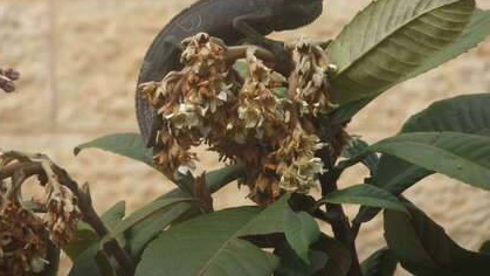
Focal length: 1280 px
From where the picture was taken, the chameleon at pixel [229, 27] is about 87.5 centimeters away.
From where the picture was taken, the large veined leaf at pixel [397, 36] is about 83.9 centimeters away.
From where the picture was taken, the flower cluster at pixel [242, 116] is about 79.4 centimeters away.
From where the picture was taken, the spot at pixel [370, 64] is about 84.2 centimeters away.
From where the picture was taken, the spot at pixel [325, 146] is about 85.5 centimeters away.
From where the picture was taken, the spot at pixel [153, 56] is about 87.7 centimeters away.
